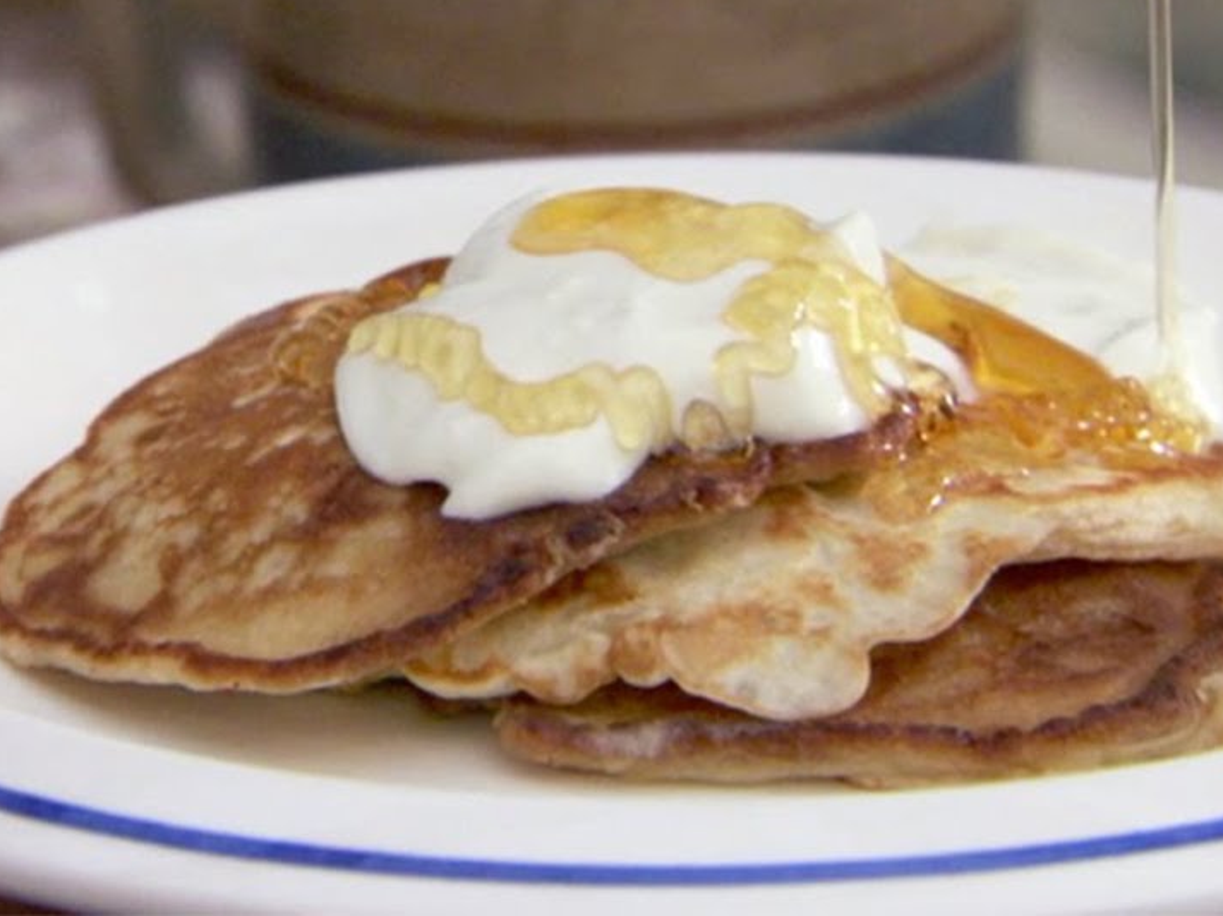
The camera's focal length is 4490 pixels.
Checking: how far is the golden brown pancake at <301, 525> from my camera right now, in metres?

About 0.514 m.

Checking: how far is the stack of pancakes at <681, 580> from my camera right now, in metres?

About 0.505 m.

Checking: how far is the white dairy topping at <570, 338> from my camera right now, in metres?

About 0.514 m.

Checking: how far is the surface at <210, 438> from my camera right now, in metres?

About 0.544 m.

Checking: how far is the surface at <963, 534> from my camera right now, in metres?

About 0.513 m.

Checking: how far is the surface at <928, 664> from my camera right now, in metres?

About 0.510 m.

